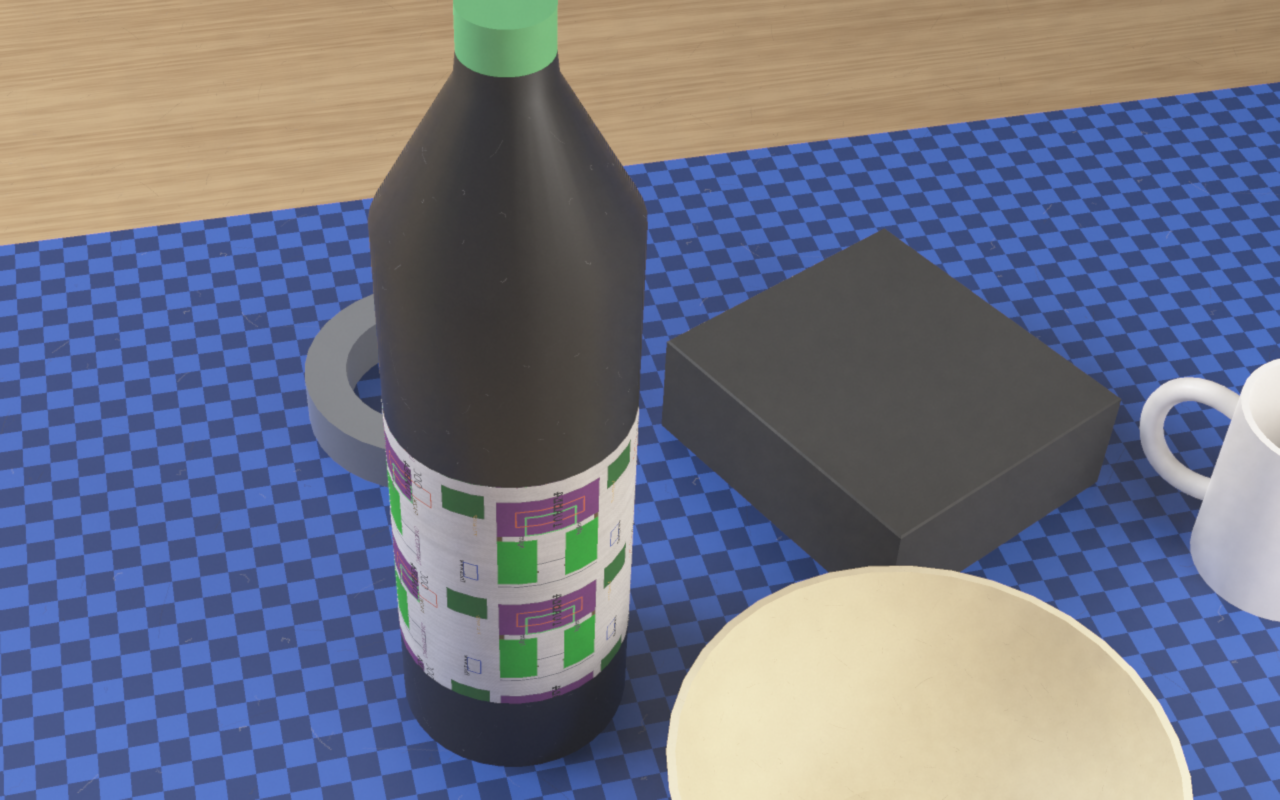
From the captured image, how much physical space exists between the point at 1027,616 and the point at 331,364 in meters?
0.33

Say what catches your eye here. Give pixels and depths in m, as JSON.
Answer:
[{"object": "mug", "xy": [1234, 489], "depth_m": 0.771}]

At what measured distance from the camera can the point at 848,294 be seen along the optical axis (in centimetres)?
85.3

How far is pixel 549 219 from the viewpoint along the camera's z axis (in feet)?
1.84

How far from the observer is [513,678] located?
688mm

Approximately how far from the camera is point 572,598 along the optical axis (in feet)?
2.19

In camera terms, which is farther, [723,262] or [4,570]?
[723,262]

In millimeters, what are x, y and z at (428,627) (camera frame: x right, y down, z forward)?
(-76, 82, 685)

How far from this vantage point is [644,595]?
2.592 ft

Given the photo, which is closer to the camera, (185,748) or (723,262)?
(185,748)

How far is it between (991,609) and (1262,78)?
169.0cm

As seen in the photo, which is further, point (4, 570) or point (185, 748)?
point (4, 570)

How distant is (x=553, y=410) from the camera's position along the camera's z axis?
1.963 ft

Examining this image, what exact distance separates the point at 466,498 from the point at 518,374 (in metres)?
0.06

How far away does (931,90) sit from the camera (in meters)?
2.18

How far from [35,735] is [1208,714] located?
46.0 cm

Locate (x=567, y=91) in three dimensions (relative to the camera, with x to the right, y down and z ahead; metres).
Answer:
(-0.022, -0.092, 0.563)

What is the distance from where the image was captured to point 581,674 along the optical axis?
0.70 meters
